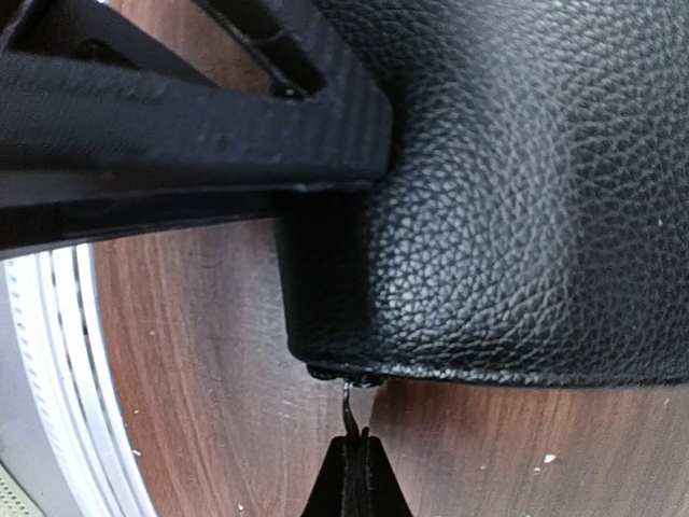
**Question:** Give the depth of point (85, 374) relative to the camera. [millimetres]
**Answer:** Estimated at 156 mm.

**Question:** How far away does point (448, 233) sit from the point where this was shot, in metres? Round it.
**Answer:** The camera is 0.07 m from point (448, 233).

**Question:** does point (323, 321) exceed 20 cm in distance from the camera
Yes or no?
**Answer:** No

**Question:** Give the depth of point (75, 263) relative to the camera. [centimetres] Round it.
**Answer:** Its depth is about 14 cm.

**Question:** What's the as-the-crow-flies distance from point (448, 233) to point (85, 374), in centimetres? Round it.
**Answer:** The distance is about 20 cm.

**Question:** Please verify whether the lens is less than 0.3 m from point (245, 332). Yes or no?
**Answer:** Yes

